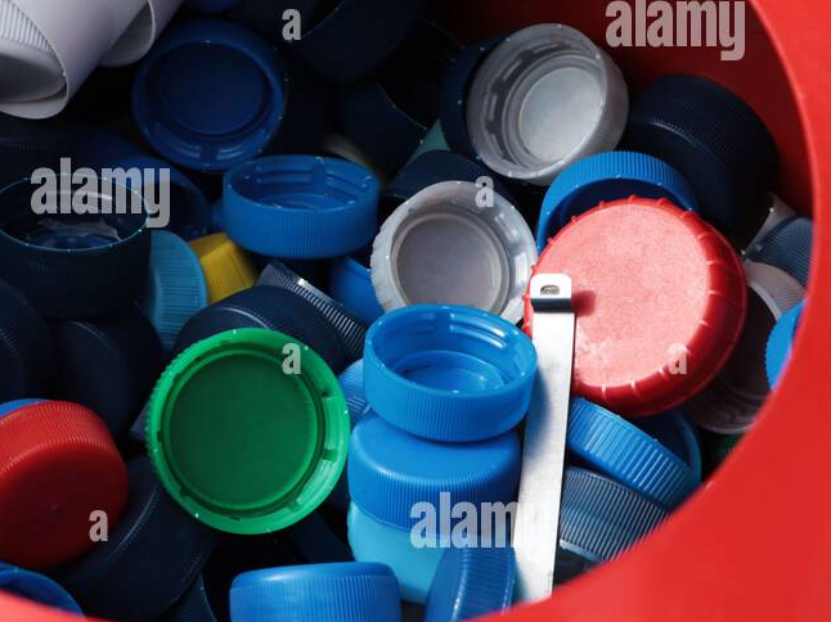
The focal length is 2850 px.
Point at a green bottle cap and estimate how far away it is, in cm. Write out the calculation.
Position in the image: (248, 429)
Edge pixels: (227, 333), (272, 530)
Span in the image = sqrt((272 - 227)**2 + (530 - 333)**2) = 202 px
True span ~ 3.6 cm
Distance from the camera = focal length * true span / span in the image = 2850 * 3.6 / 202 = 50.8 cm
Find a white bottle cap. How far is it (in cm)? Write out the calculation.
Position in the image: (544, 102)
Edge pixels: (474, 149), (611, 61)
Span in the image = sqrt((611 - 474)**2 + (149 - 61)**2) = 163 px
True span ~ 3.2 cm
Distance from the camera = focal length * true span / span in the image = 2850 * 3.2 / 163 = 56.0 cm
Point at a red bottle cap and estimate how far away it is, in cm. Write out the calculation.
Position in the image: (647, 303)
Edge pixels: (629, 198), (666, 410)
Span in the image = sqrt((666 - 629)**2 + (410 - 198)**2) = 215 px
True span ~ 3.8 cm
Distance from the camera = focal length * true span / span in the image = 2850 * 3.8 / 215 = 50.4 cm
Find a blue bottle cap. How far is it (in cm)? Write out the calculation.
Position in the image: (315, 602)
Edge pixels: (228, 607), (400, 596)
Span in the image = sqrt((400 - 228)**2 + (607 - 596)**2) = 172 px
True span ~ 2.8 cm
Distance from the camera = focal length * true span / span in the image = 2850 * 2.8 / 172 = 46.4 cm
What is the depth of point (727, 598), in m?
0.414
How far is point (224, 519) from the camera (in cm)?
50.6
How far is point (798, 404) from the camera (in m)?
0.424
